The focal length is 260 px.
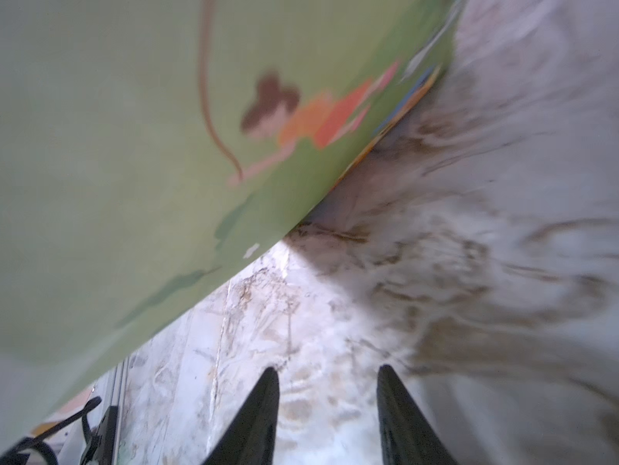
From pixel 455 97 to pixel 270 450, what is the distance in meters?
0.181

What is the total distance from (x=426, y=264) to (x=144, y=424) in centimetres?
34.5

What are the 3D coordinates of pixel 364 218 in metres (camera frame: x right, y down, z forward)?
(0.036, -0.008, 0.162)

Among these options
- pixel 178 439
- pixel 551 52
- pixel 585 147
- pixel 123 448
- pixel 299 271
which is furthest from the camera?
pixel 123 448

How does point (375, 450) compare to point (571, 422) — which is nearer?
point (571, 422)

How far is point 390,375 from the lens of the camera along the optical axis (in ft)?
0.278

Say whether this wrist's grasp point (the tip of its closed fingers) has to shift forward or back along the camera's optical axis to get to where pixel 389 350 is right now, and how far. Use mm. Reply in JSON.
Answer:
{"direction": "forward", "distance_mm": 23}

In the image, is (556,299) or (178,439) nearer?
(556,299)

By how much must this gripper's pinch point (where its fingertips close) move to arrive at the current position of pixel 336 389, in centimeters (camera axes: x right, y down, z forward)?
(0.6, 2.4, 3.6)

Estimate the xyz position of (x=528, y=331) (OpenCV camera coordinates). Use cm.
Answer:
(7.4, 3.1, 8.3)

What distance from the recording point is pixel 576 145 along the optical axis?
0.092 meters

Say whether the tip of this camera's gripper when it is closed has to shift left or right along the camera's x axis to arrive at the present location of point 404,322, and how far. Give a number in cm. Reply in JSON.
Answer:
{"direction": "right", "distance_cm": 3.7}

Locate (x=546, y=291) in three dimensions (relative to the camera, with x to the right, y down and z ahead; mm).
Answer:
(81, 19, 83)

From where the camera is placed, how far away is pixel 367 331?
13.0 cm

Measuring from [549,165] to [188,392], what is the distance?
30.5cm

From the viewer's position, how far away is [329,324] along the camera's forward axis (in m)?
0.152

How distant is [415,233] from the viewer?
0.130m

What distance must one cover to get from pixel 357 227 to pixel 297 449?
11.7 cm

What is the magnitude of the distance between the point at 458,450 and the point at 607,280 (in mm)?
70

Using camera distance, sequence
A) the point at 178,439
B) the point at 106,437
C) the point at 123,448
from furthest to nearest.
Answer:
the point at 106,437
the point at 123,448
the point at 178,439

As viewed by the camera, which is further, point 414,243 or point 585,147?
point 414,243

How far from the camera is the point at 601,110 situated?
0.090m

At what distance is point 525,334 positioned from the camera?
0.272ft

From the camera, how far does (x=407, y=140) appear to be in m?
0.161

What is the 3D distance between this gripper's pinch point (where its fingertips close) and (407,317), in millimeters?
46

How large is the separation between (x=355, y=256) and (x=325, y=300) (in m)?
0.031

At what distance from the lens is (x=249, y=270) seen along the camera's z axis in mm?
252
